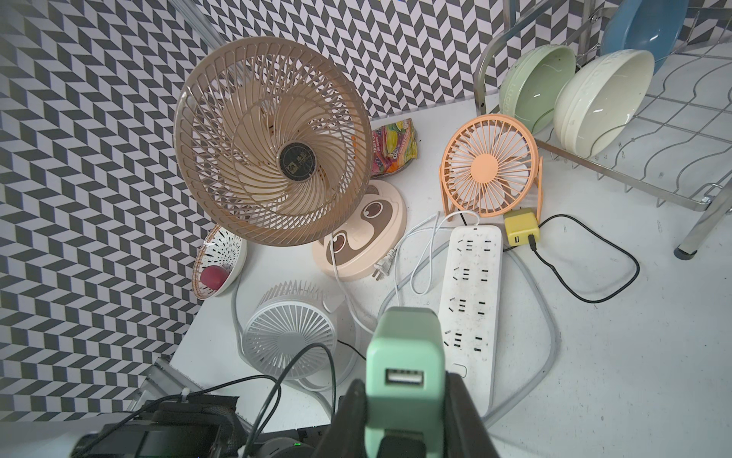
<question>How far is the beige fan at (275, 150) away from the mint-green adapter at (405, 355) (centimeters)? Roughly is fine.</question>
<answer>33 cm</answer>
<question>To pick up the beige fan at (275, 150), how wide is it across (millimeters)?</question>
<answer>245 mm</answer>
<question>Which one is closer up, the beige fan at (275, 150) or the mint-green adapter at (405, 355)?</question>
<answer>The mint-green adapter</answer>
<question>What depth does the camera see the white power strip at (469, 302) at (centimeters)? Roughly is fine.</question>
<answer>34 cm</answer>
